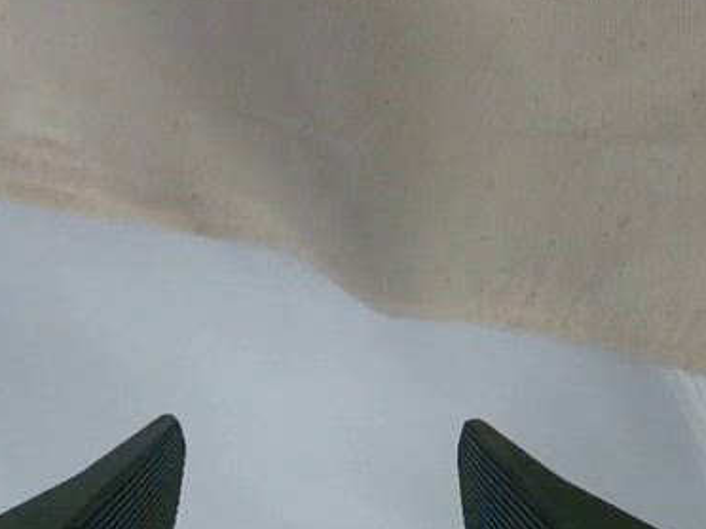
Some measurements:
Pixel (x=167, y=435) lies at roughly 12.9 centimeters from the camera.
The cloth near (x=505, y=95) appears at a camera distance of 14.6 centimeters.
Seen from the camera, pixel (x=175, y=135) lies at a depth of 16.2 centimeters.
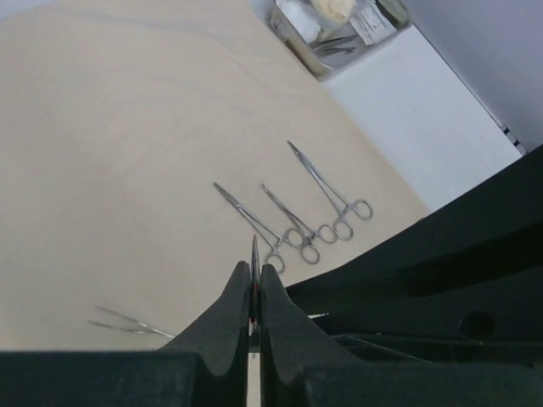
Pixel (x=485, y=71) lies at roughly 82.3 centimeters from the camera.
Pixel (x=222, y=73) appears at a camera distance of 59.8 centimeters.
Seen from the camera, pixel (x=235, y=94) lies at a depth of 59.4 centimeters.
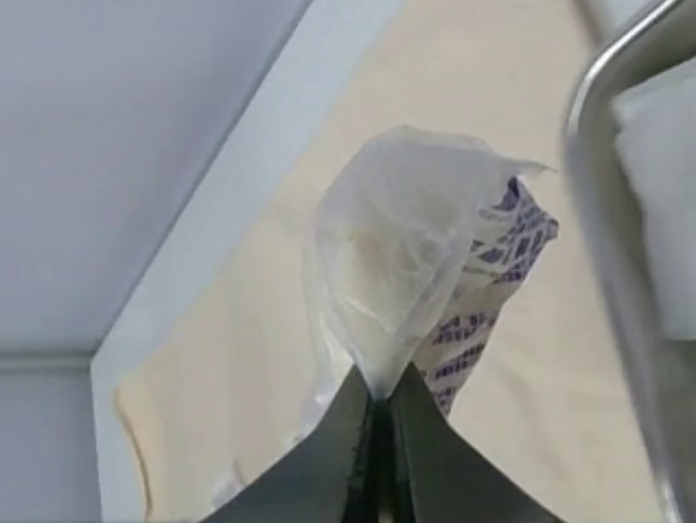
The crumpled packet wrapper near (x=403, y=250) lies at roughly 13.5 centimeters from the camera.
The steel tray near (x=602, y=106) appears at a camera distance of 24.1 centimeters.
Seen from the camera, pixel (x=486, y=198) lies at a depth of 14.0 centimeters.
